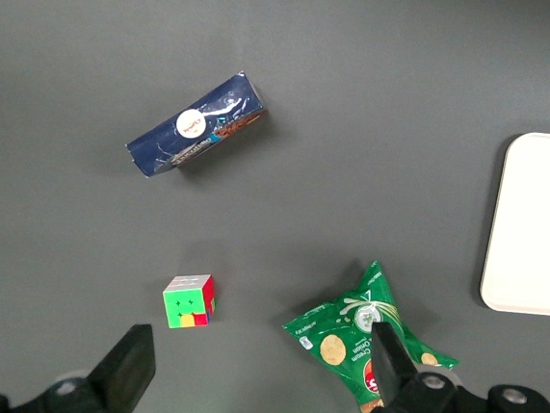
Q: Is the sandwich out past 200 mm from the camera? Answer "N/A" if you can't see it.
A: N/A
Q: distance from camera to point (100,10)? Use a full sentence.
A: The distance from the camera to point (100,10) is 447 mm.
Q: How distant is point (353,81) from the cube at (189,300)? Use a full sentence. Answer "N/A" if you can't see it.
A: The segment joining the cube at (189,300) and point (353,81) has a length of 337 mm.
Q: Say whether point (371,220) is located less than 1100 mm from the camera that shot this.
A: Yes.
